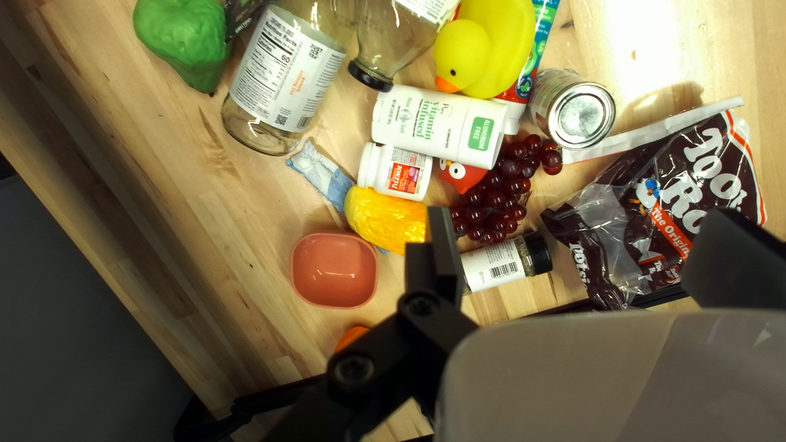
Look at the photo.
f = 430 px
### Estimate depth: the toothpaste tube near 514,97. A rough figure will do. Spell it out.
thirty-eight centimetres

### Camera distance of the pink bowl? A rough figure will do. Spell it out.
forty-nine centimetres

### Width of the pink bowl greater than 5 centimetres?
yes

